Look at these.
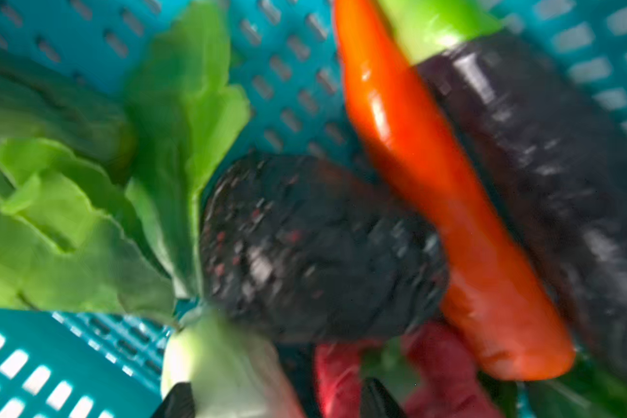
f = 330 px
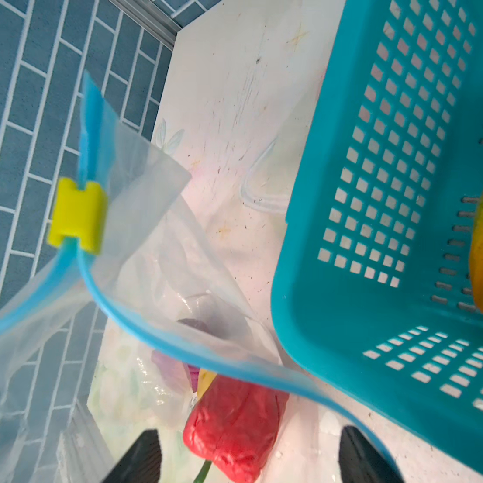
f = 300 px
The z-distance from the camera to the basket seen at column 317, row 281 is 0.16 m.
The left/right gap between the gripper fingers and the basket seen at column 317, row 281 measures 0.04 m right.
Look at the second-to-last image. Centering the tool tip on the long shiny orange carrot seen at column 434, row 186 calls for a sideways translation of 0.05 m right.
